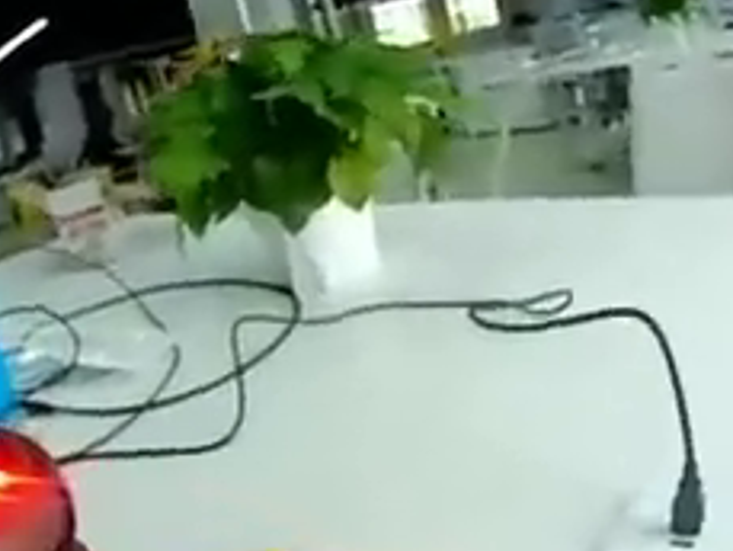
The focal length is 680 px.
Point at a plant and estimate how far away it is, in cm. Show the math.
Position in the image: (280, 126)
Edge pixels: (145, 135), (449, 126)
Apparent size = √((449 − 145)² + (135 − 126)²) = 304 px
Real size ≈ 32.8 cm
Distance from the camera = focal length × real size / apparent size = 680 × 32.8 / 304 = 73.4 cm
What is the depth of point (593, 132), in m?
4.093
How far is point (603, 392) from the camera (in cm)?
44.5
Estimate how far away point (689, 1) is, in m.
2.912
